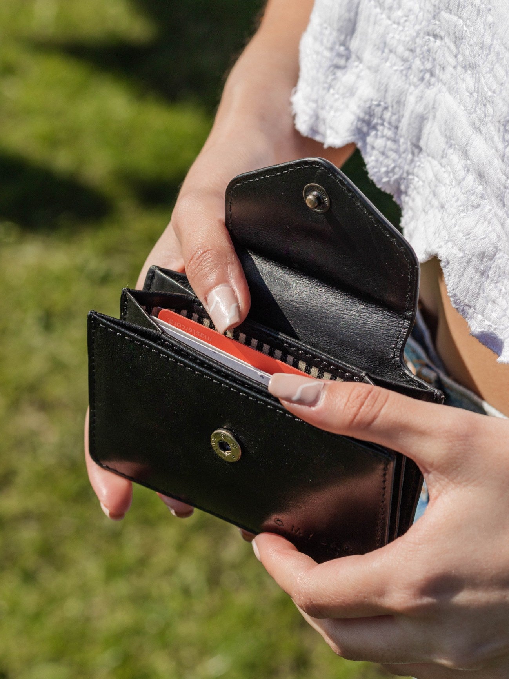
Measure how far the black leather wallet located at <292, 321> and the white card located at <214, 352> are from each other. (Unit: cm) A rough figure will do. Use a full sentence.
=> Measured in 3D, the distance from the black leather wallet located at <292, 321> to the white card located at <214, 352> is 3 centimetres.
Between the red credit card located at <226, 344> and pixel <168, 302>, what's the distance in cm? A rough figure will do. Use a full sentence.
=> The 3D distance between the red credit card located at <226, 344> and pixel <168, 302> comes to 3 centimetres.
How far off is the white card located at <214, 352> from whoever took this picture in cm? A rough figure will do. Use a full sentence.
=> The distance from the camera to the white card located at <214, 352> comes out to 31 centimetres.
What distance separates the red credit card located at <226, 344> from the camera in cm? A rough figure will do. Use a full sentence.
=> The distance from the camera to the red credit card located at <226, 344> comes out to 31 centimetres.
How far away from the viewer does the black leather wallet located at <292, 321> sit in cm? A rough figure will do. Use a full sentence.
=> The black leather wallet located at <292, 321> has a depth from the camera of 32 centimetres.
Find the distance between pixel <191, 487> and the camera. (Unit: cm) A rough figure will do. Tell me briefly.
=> Pixel <191, 487> sits 34 centimetres from the camera.
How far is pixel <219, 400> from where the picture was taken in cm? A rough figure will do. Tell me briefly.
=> Pixel <219, 400> has a depth from the camera of 30 centimetres.
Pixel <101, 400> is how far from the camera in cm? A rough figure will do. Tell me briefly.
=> In camera coordinates, pixel <101, 400> has a depth of 34 centimetres.
